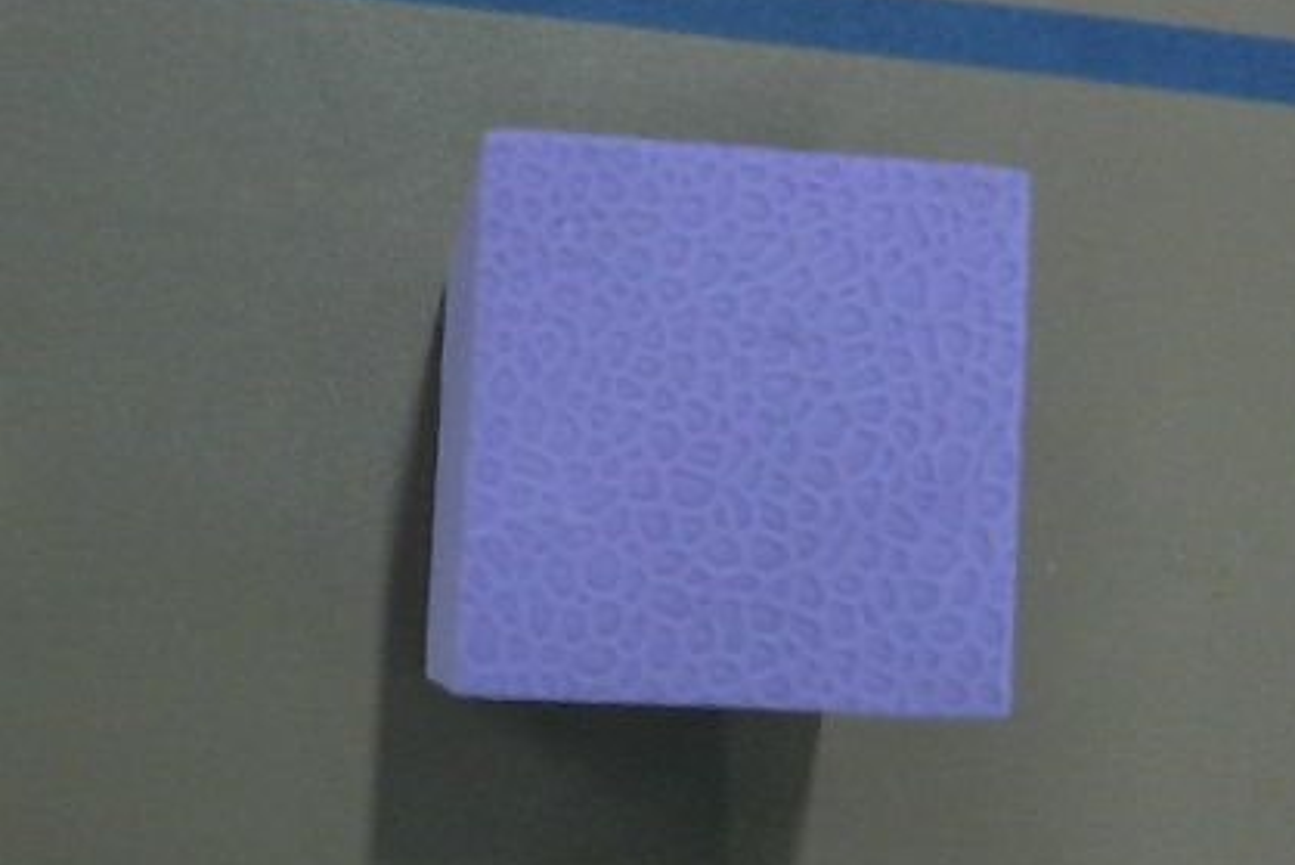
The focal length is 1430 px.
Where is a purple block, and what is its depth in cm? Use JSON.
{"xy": [729, 457], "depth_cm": 15.3}
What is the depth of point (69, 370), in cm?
20.9
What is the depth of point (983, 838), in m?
0.22
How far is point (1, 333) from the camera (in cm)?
20.8
